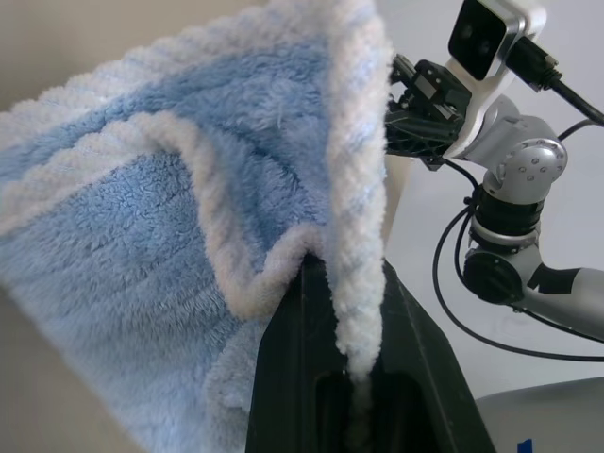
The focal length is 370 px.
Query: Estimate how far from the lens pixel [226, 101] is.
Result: Around 8.6 centimetres
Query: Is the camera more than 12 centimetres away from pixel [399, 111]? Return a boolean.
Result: True
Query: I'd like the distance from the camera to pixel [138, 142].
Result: Around 8.9 centimetres
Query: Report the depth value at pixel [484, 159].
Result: Around 30.0 centimetres
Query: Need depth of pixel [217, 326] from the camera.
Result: Around 9.3 centimetres
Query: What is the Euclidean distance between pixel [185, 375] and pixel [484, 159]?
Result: Around 28.7 centimetres
